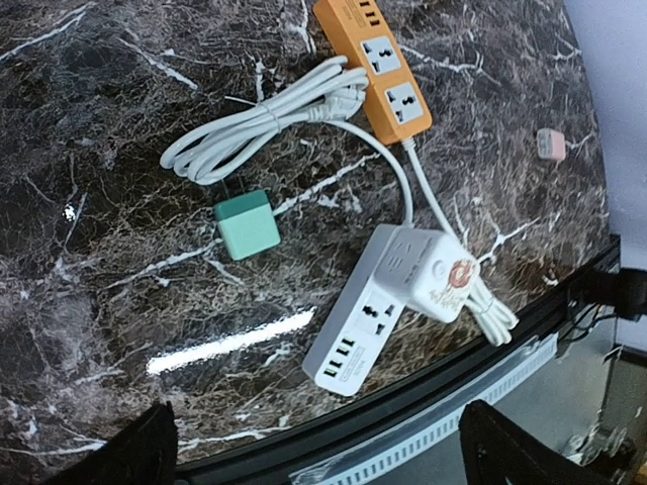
1. Between the white cube adapter @ (445, 278) and the white strip @ (364, 334), how much farther out is the latter in inches?
2 inches
